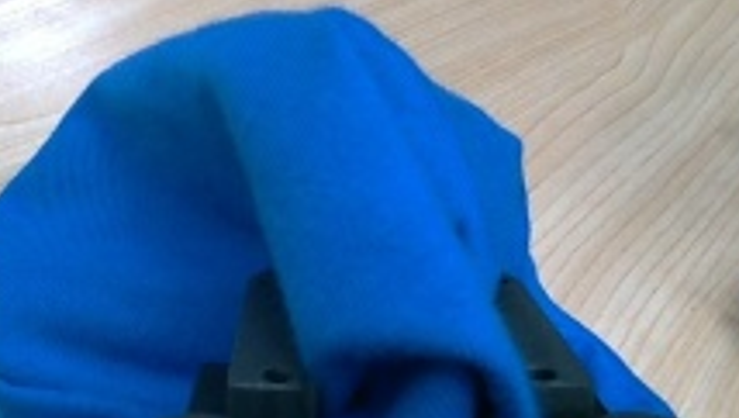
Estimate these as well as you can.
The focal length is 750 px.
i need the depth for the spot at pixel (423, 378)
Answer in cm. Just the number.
7.7
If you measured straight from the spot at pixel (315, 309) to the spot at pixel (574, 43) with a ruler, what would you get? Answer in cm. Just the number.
27.8
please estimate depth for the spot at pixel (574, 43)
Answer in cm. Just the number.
33.1
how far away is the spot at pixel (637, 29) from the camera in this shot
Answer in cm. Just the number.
35.3
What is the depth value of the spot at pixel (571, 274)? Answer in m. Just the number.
0.241
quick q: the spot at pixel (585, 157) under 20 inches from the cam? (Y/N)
Y
